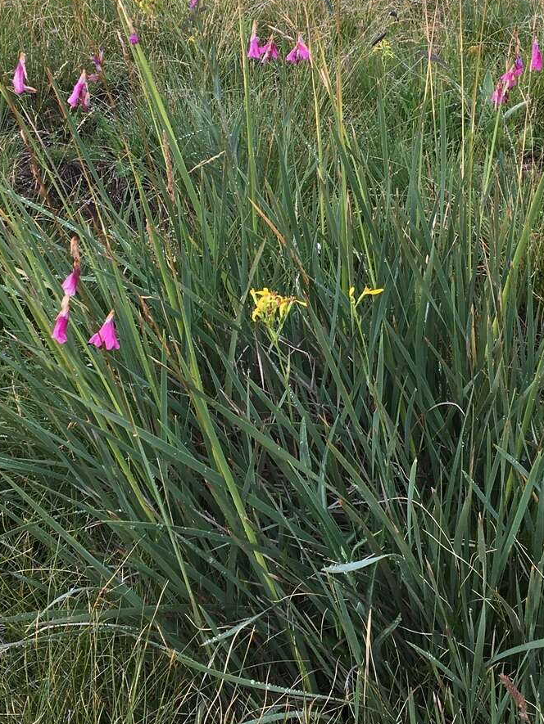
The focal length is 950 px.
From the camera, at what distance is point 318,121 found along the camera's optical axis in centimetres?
157

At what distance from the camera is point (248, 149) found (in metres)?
1.81

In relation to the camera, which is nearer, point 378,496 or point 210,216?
point 378,496

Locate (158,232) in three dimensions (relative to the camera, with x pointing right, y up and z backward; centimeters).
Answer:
(-23, 27, -193)

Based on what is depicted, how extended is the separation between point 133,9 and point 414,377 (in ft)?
7.59

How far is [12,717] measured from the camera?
1495 millimetres

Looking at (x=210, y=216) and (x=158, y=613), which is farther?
(x=210, y=216)

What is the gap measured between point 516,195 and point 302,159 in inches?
21.9

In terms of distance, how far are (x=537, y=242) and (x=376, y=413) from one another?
73cm

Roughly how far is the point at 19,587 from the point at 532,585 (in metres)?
0.90

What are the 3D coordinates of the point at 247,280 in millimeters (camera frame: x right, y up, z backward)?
(-43, 153, -1736)

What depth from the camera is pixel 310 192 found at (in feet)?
6.94

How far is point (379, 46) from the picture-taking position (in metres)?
2.74

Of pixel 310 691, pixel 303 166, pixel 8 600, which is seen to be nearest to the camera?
pixel 310 691

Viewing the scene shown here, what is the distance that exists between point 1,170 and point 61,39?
1.01 meters

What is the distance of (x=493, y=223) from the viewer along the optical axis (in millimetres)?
1677

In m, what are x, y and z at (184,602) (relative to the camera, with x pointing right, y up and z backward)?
(-0.13, -0.37, -1.53)

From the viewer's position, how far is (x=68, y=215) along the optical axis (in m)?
1.94

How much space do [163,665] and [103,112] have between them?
5.18 feet

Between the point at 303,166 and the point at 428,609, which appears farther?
the point at 303,166

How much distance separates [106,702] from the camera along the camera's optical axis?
1521 mm

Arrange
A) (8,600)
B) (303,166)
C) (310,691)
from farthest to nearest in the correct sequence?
(303,166)
(8,600)
(310,691)

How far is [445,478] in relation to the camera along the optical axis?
5.04 ft
